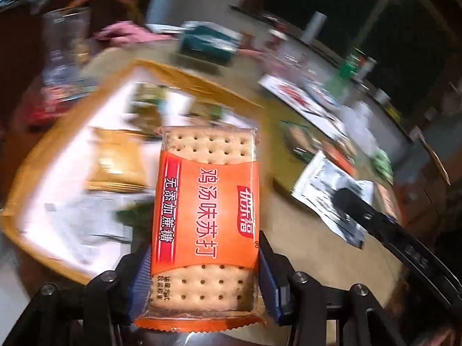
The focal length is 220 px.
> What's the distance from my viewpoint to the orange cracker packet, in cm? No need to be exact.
10 cm
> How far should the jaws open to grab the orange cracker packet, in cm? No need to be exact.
5 cm
